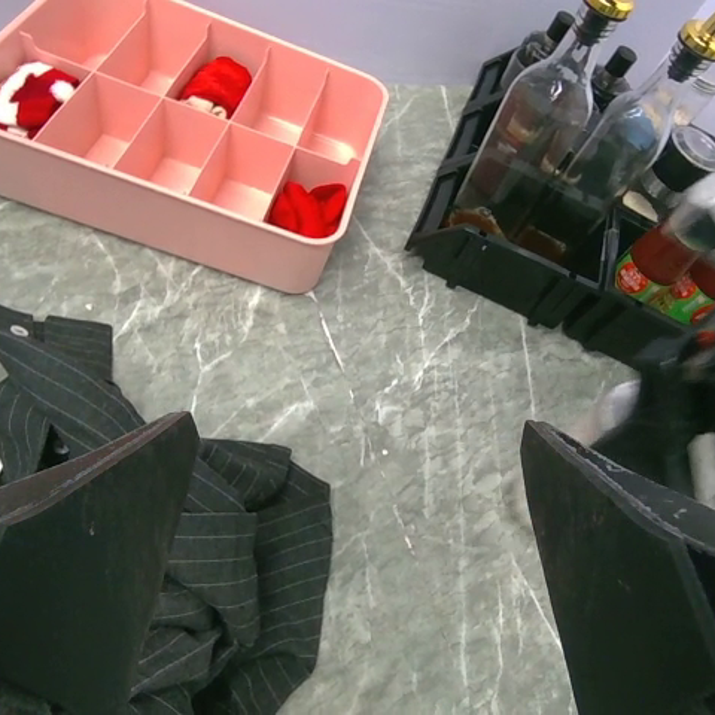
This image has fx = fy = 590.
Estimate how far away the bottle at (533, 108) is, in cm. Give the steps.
Physical size ≈ 6.6 cm
Opposite edges: (507, 95), (582, 132)
Apparent size = √((582 − 507)² + (132 − 95)²) = 84 px
Depth = focal length × physical size ÷ apparent size = 590 × 6.6 ÷ 84 = 46.4 cm
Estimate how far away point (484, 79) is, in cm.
70.7
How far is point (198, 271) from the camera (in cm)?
49.7
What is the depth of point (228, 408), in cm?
44.4
